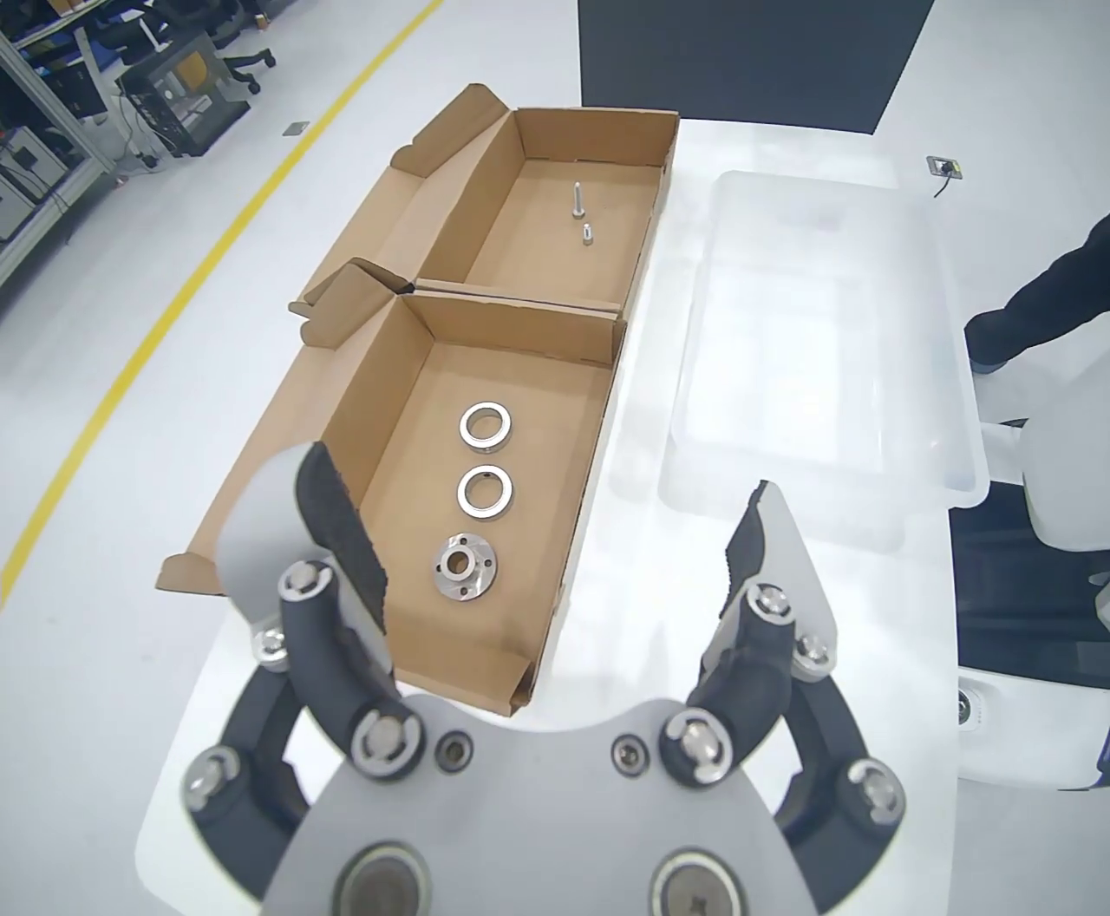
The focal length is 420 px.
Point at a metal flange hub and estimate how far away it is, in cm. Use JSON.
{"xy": [464, 567], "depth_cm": 35.9}
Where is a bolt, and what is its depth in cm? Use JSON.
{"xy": [578, 204], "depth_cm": 50.3}
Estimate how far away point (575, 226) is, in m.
0.507
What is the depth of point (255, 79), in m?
2.366
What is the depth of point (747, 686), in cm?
7.0
